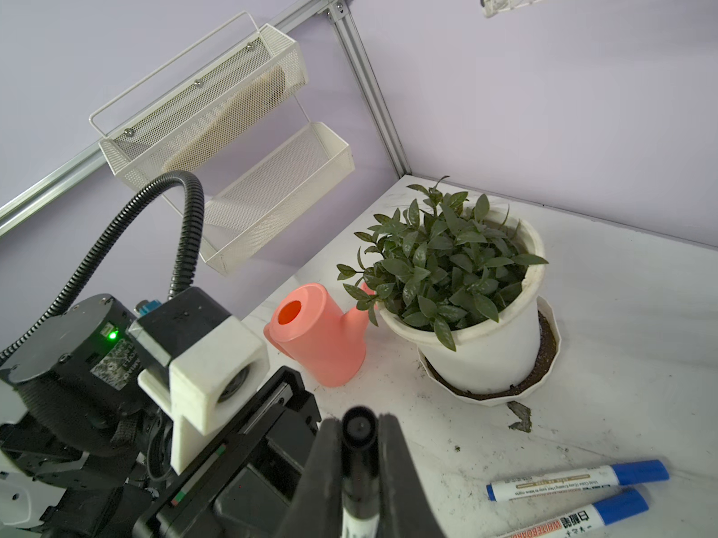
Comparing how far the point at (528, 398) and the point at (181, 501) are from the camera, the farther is the point at (528, 398).
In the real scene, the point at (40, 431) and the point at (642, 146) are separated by 24.2 inches, point to point.
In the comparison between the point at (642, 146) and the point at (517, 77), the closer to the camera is the point at (642, 146).
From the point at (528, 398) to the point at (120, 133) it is 27.5 inches.
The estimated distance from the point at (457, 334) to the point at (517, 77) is 14.4 inches.
